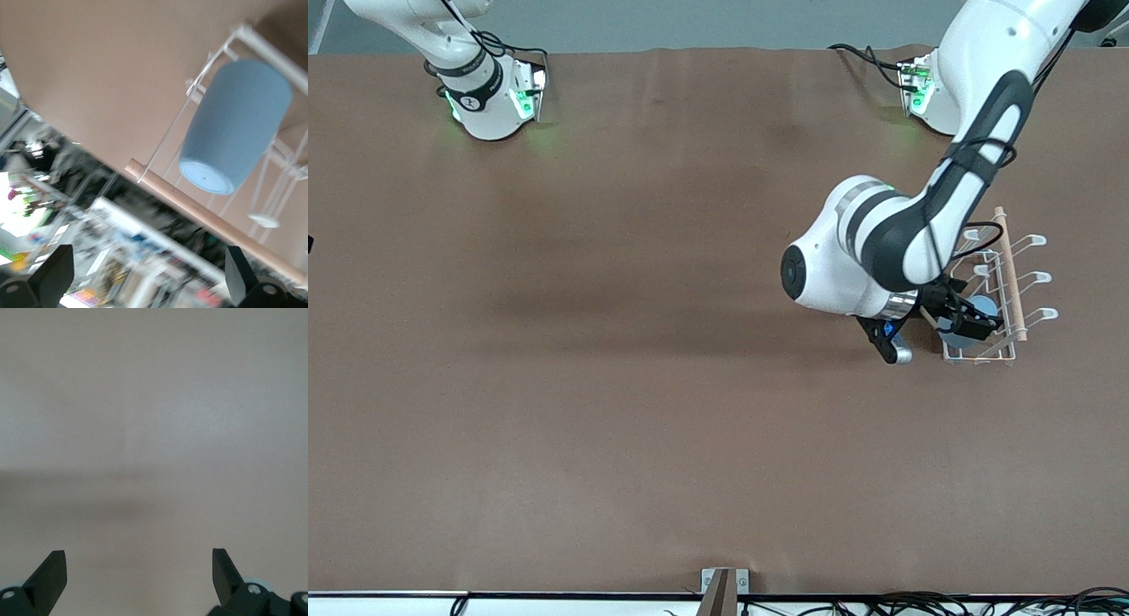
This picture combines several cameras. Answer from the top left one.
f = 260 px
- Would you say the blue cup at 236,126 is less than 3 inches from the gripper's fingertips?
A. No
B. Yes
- A. No
